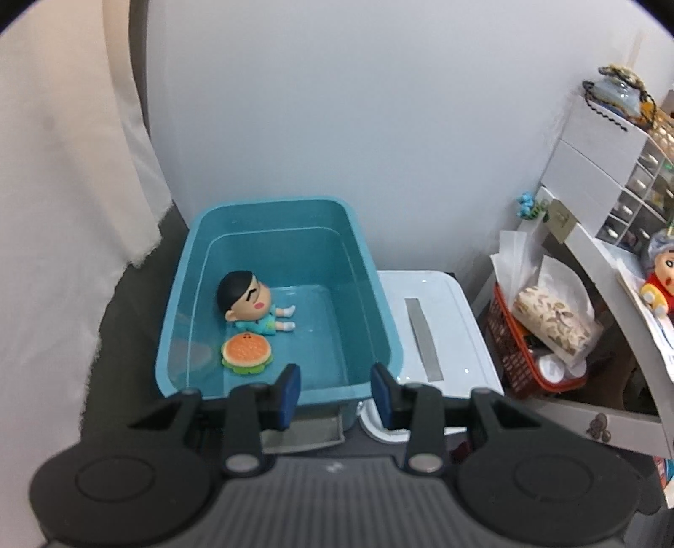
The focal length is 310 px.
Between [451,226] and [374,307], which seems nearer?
[374,307]

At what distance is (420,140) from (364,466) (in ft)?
1.411

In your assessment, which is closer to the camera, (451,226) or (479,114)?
(479,114)

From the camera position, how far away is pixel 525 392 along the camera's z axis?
1.313ft

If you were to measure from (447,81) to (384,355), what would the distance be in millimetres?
357

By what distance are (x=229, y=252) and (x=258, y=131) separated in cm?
16.9

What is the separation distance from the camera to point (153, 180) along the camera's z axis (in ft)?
0.919

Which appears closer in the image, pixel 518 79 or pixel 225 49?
pixel 225 49

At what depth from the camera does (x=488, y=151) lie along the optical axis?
39.7cm

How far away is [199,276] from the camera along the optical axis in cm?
32.9

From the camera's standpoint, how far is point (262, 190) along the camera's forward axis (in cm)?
42.6

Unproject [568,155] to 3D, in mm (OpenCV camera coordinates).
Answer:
(369, -227, 353)

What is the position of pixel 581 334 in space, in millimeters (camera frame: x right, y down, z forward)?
(338, 50, 329)

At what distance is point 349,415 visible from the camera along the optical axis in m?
0.271

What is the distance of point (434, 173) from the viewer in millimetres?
427

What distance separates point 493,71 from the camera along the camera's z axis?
0.300 metres

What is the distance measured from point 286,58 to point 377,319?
32.4 cm
